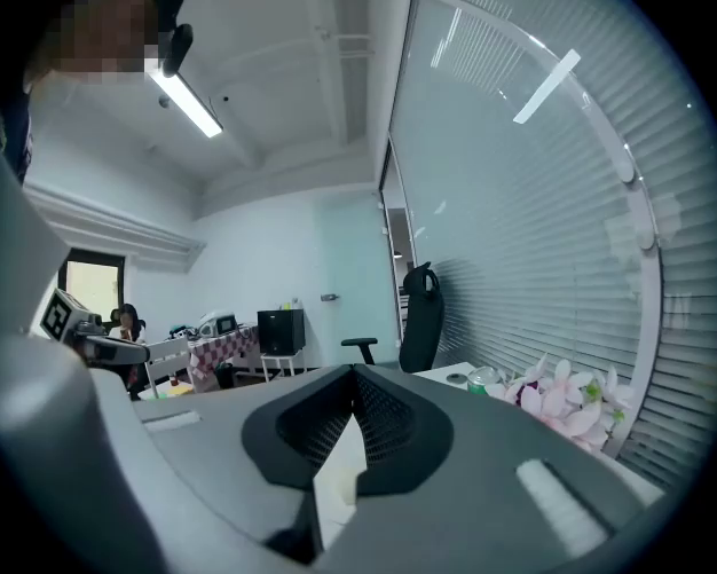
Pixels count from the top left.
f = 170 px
What distance is the spot at column 264, row 138 from the camera at? Give it in feet. Answer in a sentence.
The distance from the camera to the spot at column 264, row 138 is 6.3 feet.
Tell me how far into the scene the spot at column 353, row 330 sits, measured from the camera. Give it in feet. Answer in a sentence.
The camera is separated from the spot at column 353, row 330 by 6.9 feet.
Work out how far the spot at column 312, row 323 is from the camera's viewpoint. Give it in feet. Answer in a sentence.
The camera's distance to the spot at column 312, row 323 comes out to 6.9 feet.
is the spot at column 365, row 156 further away than 20 feet from cam
No.
depth of the spot at column 219, row 156
Give it in feet. Answer in a sentence.
The distance between the lens and the spot at column 219, row 156 is 6.3 feet.
distance from the spot at column 365, row 156 to the spot at column 219, row 156? Give it in feet. Answer in a sentence.
The estimated distance from the spot at column 219, row 156 to the spot at column 365, row 156 is 7.9 feet.
From where this photo was taken, how far away is the spot at column 422, row 369? Give it in feet. Answer in a sentence.
Looking through the camera, the spot at column 422, row 369 is about 2.2 feet away.
The spot at column 310, row 172: less than 4 feet from camera?
No.
